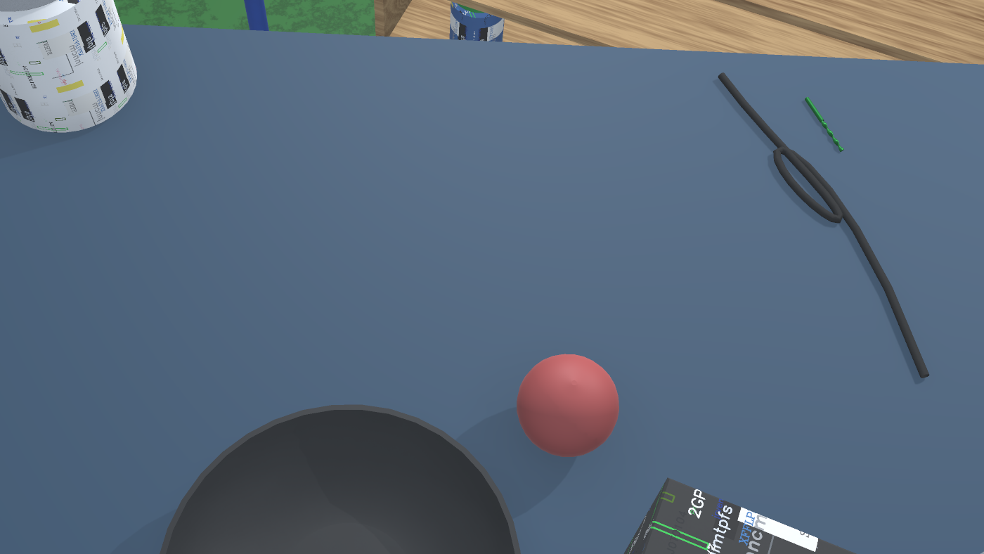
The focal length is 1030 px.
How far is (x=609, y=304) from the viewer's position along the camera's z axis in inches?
25.28

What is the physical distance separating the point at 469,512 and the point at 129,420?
201 mm

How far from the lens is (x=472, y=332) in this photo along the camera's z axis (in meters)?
0.626

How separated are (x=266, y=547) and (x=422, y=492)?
8.7 centimetres

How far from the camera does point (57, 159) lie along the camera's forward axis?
26.54 inches

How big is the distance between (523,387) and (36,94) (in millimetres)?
359

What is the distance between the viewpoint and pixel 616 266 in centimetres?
65.7

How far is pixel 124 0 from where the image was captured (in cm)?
171.5

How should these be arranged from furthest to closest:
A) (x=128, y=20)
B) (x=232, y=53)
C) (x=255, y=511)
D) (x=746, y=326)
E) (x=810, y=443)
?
(x=128, y=20) > (x=232, y=53) > (x=746, y=326) > (x=810, y=443) > (x=255, y=511)

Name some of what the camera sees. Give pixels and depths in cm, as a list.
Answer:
- ball (567, 405): 54.5 cm

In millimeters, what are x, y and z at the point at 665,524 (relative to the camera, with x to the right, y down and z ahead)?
(60, 85, 355)

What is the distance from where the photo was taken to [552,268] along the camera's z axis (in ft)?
2.143

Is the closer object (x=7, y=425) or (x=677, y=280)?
(x=7, y=425)

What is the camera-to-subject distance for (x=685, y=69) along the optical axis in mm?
749

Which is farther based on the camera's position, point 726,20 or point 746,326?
point 726,20

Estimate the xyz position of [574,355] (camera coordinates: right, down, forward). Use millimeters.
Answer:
(46, 43, 570)

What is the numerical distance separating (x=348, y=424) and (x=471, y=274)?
0.453 ft

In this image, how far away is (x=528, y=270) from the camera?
0.651 meters
